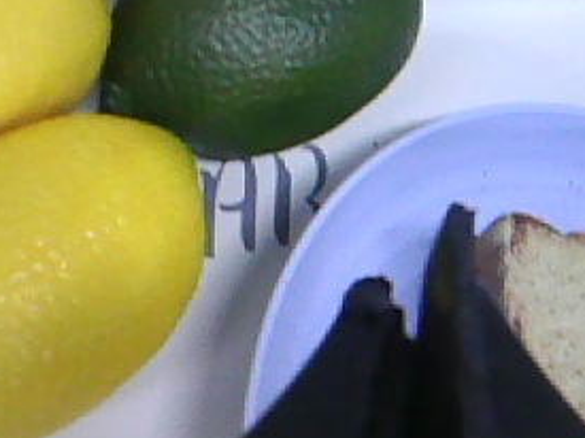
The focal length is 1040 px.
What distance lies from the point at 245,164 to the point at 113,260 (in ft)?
0.291

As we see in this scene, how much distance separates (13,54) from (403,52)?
0.324 ft

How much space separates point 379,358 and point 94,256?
0.114 m

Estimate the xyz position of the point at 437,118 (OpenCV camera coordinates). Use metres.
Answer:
(0.045, -0.032, 0.326)

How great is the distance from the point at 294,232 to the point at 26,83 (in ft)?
0.316

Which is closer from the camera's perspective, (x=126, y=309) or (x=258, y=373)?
(x=126, y=309)

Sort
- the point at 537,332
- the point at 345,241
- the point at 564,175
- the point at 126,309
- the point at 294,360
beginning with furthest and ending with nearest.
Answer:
the point at 564,175, the point at 345,241, the point at 294,360, the point at 537,332, the point at 126,309

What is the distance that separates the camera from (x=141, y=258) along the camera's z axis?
0.215 meters

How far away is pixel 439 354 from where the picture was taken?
0.363ft

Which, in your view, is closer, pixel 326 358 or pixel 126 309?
pixel 326 358

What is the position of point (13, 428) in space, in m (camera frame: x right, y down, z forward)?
(-0.051, 0.038, 0.209)

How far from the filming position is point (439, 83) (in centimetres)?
33.2

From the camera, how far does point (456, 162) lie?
310 mm

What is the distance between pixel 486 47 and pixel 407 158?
77mm

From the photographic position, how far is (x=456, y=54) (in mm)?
340

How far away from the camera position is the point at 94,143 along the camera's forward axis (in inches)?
8.55

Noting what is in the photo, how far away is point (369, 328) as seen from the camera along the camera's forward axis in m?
0.110

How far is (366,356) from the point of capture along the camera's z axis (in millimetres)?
104

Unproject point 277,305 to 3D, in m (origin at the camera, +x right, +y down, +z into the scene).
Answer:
(-0.003, 0.020, 0.252)

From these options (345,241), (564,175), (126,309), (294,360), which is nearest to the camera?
(126,309)

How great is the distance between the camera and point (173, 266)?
22.1 cm

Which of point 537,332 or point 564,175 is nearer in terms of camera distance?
point 537,332

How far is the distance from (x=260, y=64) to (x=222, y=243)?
56 mm
